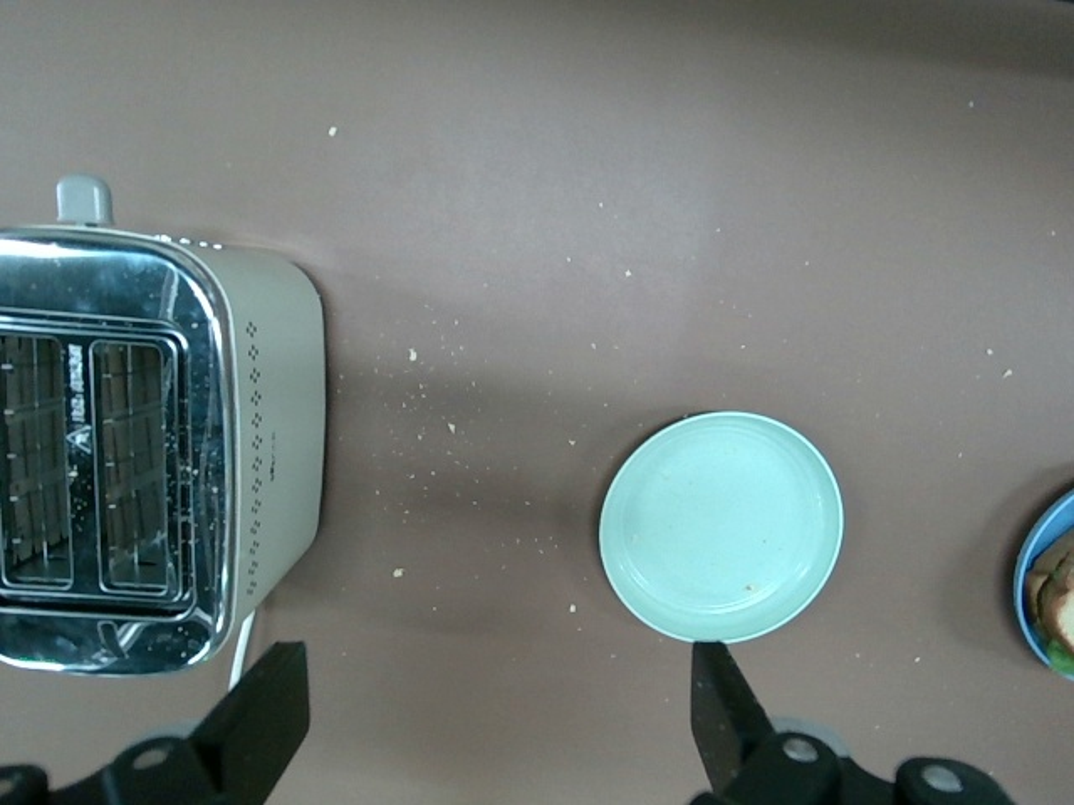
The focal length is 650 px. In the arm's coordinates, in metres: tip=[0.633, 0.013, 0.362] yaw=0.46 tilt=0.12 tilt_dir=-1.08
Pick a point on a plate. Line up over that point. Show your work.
Plate: pixel (722, 515)
Where the gripper would land: (527, 394)
Gap right in the image: about 0.160 m
Gap up in the image: about -0.105 m
Image right, in the arm's axes = (cos(yaw), sin(yaw)) = (cos(0.46), sin(0.46)) = (0.896, 0.444)
Image up, in the arm's axes = (-sin(yaw), cos(yaw)) = (-0.444, 0.896)
Move = gap right * image right + gap up * image up = 0.160 * (0.896, 0.444) + (-0.105) * (-0.444, 0.896) = (0.190, -0.023) m
Goal = tip + move = (0.633, 0.013) + (0.190, -0.023) = (0.823, -0.010) m
Distance to move = sqrt(0.190^2 + (-0.023)^2) = 0.191 m
Lined up before the move (within 0.02 m)? 0.191 >= 0.02, so no
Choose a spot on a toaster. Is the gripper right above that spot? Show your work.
Toaster: pixel (161, 359)
Where the gripper would land: (527, 394)
Gap right in the image: about -0.185 m
Gap up in the image: about 0.055 m
Image right, in the arm's axes = (cos(yaw), sin(yaw)) = (cos(0.46), sin(0.46)) = (0.896, 0.444)
Image up, in the arm's axes = (-sin(yaw), cos(yaw)) = (-0.444, 0.896)
Move = gap right * image right + gap up * image up = -0.185 * (0.896, 0.444) + 0.055 * (-0.444, 0.896) = (-0.190, -0.033) m
Goal = tip + move = (0.633, 0.013) + (-0.190, -0.033) = (0.443, -0.020) m
Distance to move = sqrt((-0.190)^2 + (-0.033)^2) = 0.193 m
Lined up (within 0.02 m)? 0.193 >= 0.02, so no
